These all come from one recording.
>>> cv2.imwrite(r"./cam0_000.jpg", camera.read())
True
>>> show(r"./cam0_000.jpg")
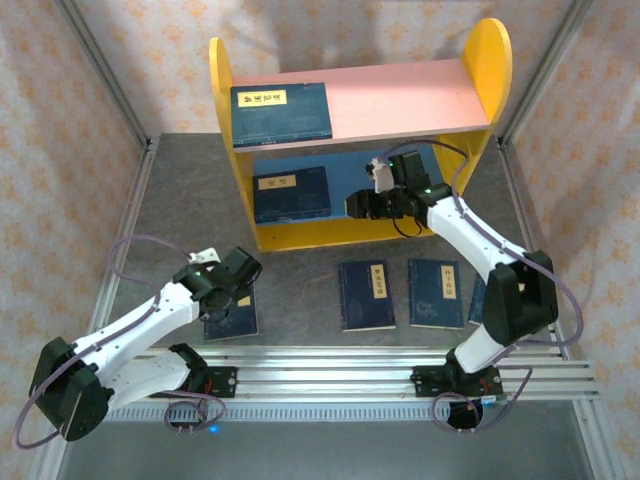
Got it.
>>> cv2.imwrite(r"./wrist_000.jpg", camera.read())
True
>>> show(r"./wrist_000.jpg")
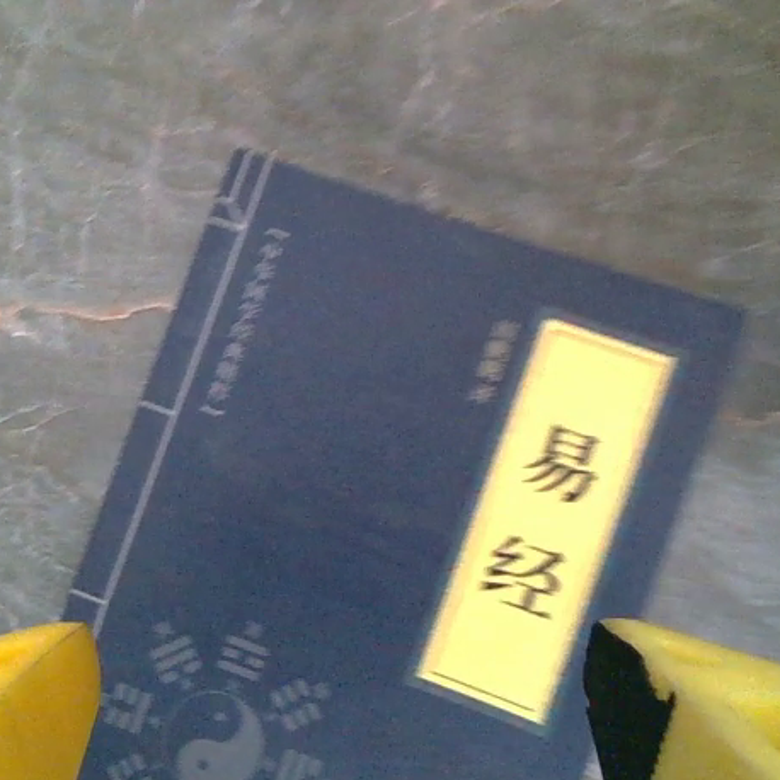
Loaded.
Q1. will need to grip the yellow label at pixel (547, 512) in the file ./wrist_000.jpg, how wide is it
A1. Around 3.4 cm.

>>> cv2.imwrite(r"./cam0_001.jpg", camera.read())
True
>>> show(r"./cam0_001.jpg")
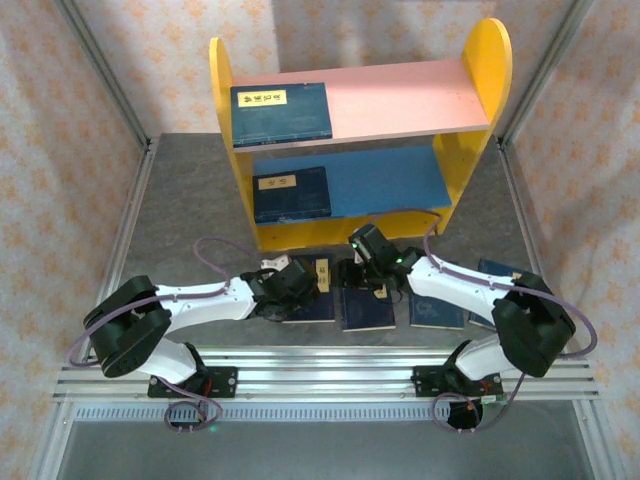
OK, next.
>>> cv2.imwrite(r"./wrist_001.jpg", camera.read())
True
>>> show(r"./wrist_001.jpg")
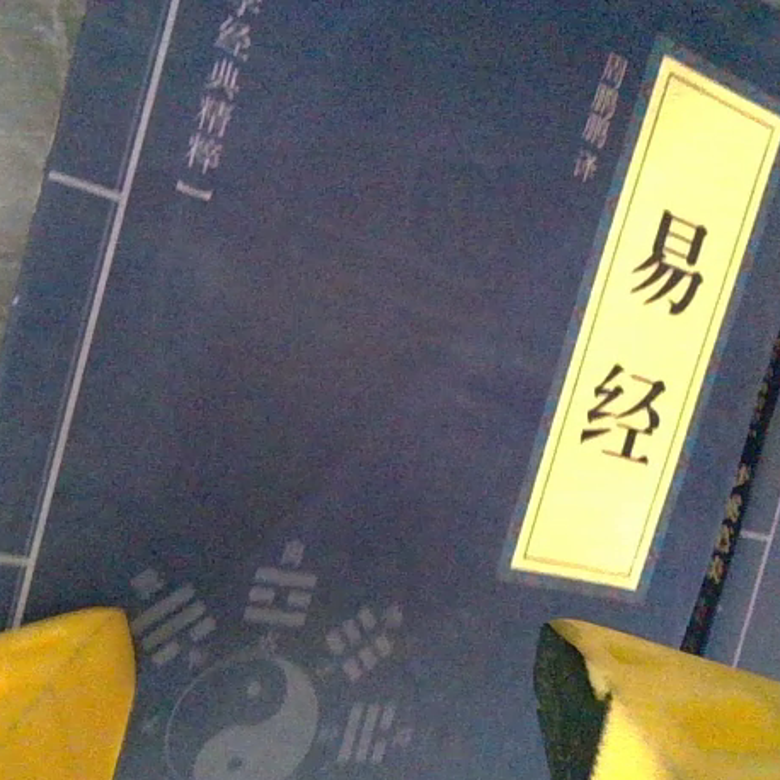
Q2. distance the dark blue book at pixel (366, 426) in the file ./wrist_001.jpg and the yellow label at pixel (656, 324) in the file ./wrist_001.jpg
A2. Around 5.9 cm.

